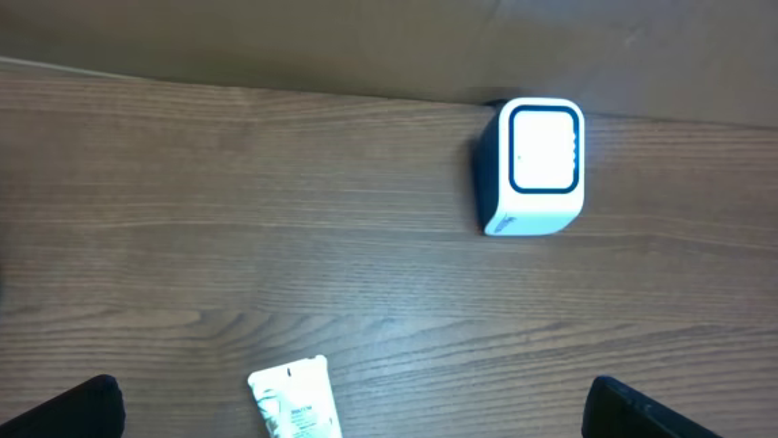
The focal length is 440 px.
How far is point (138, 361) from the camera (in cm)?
40.1
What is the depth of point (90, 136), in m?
0.46
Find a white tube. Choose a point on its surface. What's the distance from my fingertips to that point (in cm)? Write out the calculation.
Where the fingertips would meet: pixel (343, 401), depth ≈ 9.5 cm
White tube: pixel (292, 388), depth ≈ 38.3 cm
Ahead = object depth − fingertip depth = 38.3 − 9.5 = 28.8 cm
Right of the fingertips ≈ -4.7 cm
Down from the fingertips ≈ 9.0 cm
Total distance = √(ahead² + right² + down²) = √(28.8² + (-4.7)² + 9.0²) = 30.5 cm
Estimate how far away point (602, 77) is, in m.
0.48
